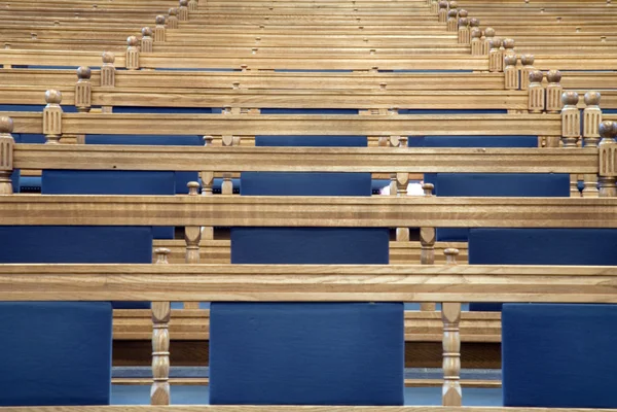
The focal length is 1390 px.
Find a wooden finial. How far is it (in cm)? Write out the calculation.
Pixel: (570, 119)
Endpoints: (570, 91), (571, 147)
Size in the image = sqrt((571 - 570)^2 + (147 - 91)^2) = 56 px
Real size ≈ 19.3 cm
Distance = focal length * real size / size in the image = 1390 * 19.3 / 56 = 479.1 cm
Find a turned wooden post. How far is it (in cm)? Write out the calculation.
Pixel: (160, 343)
Endpoints: (160, 403), (162, 248)
Size in the image = sqrt((162 - 160)^2 + (403 - 248)^2) = 155 px
Real size ≈ 33.1 cm
Distance = focal length * real size / size in the image = 1390 * 33.1 / 155 = 296.8 cm
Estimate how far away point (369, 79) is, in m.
5.912
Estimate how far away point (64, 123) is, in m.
4.795
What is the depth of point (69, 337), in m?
2.959
